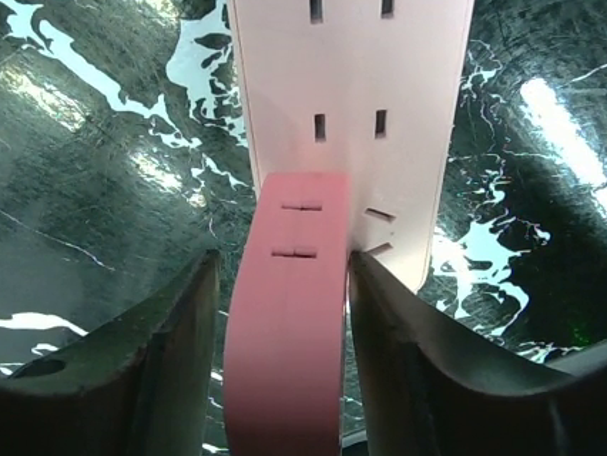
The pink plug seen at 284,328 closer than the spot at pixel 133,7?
Yes
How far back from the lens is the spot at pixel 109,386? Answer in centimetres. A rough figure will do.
The depth is 6 centimetres.
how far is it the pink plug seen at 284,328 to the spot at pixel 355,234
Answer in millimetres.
My estimate is 49 millimetres.
